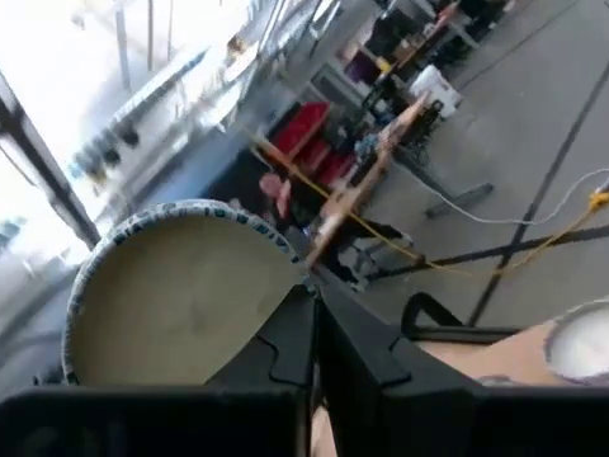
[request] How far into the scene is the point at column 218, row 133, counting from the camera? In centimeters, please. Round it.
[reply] approximately 425 cm
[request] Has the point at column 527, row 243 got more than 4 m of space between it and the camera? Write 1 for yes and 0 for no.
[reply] 0
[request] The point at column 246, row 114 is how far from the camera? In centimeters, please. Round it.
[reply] approximately 437 cm
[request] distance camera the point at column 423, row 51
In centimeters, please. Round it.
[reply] approximately 455 cm
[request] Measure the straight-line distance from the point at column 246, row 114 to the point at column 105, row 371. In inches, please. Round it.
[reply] approximately 176 in
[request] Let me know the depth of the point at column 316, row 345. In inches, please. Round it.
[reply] approximately 3 in
